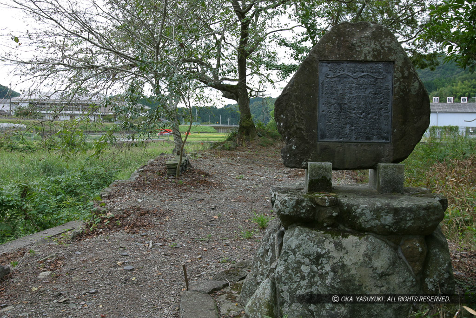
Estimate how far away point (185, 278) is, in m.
3.643
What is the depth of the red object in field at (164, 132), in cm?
768.0
